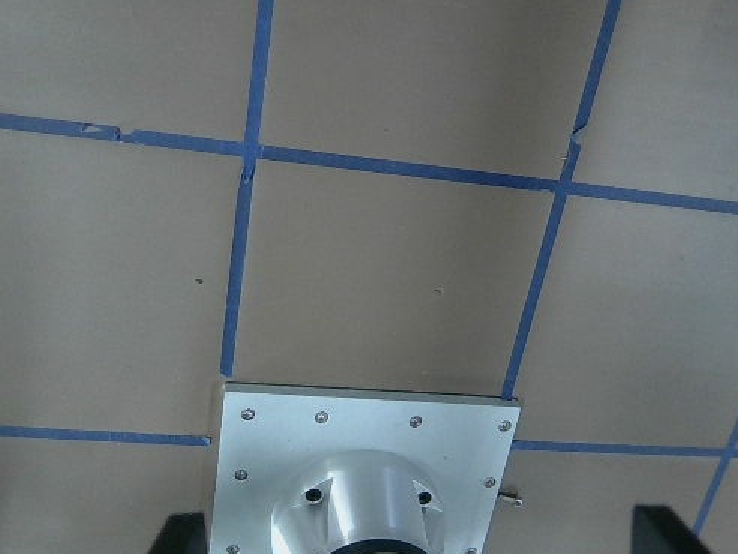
Input: Estimate the real-world distance between the spot at (684, 204) and the spot at (261, 218).
Output: 33.2 cm
Input: Work out how far the spot at (293, 494) is from the camera's viewpoint.
Output: 58.4 cm
Input: depth from camera for the spot at (684, 204)
Output: 55.4 cm
Input: From where the camera stands, is the spot at (692, 467) or the spot at (81, 356) closer?
Output: the spot at (81, 356)
Input: Which is farther out, the spot at (480, 14) or the spot at (600, 550)?
Output: the spot at (600, 550)
Input: Range to the spot at (261, 218)?
Output: 50.6 cm
